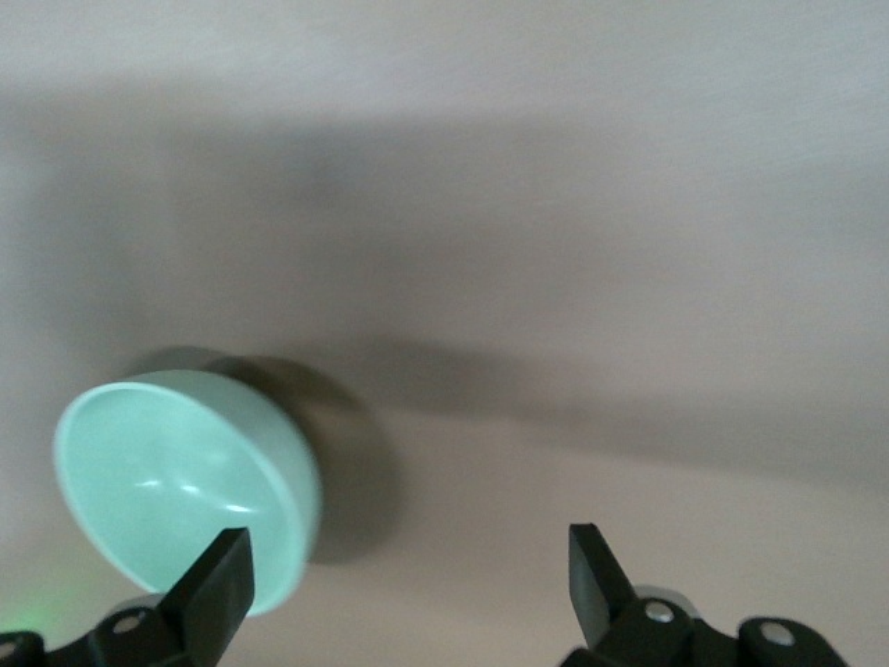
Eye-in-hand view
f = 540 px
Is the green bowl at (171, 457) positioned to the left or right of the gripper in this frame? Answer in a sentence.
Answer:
Horizontally, the green bowl is offset from the gripper to the left.
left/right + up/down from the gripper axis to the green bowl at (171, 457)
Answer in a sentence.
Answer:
To center the green bowl at (171, 457) on the tool axis, the gripper moves 0.145 m left and 0.026 m down.
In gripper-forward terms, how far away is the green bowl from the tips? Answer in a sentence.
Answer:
Depth-wise, along the approach, the green bowl lies in front of the fingers by 0.138 m.
